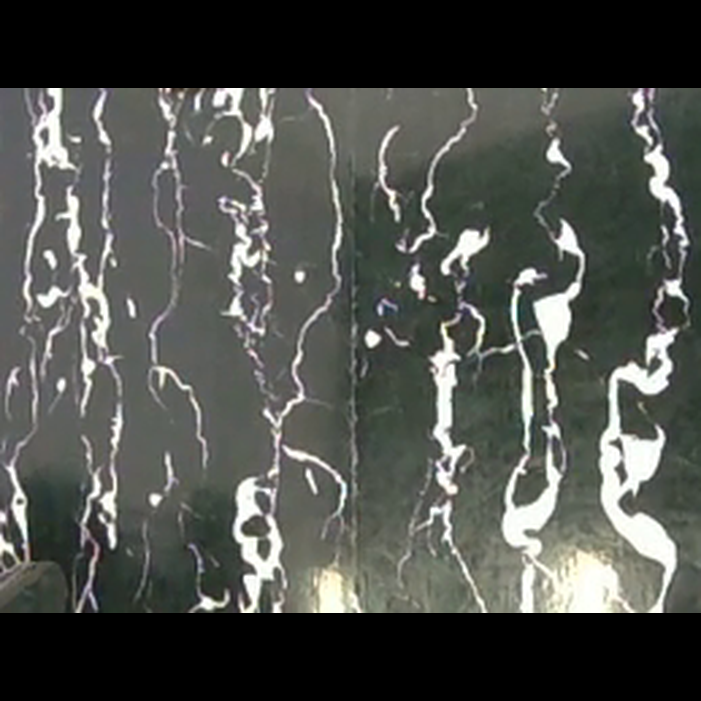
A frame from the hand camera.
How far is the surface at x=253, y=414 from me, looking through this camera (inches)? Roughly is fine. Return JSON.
{"answer_in": 18}
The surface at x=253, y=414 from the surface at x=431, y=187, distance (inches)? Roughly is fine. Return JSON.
{"answer_in": 5}
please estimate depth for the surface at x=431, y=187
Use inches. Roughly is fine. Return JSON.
{"answer_in": 17}
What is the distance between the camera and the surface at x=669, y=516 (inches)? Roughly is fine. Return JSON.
{"answer_in": 14}
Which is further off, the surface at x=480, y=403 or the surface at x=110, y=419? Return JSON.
{"answer": "surface at x=110, y=419"}
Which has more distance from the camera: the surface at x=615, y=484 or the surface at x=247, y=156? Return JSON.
{"answer": "surface at x=247, y=156"}
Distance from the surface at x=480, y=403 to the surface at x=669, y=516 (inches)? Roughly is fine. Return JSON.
{"answer_in": 3}
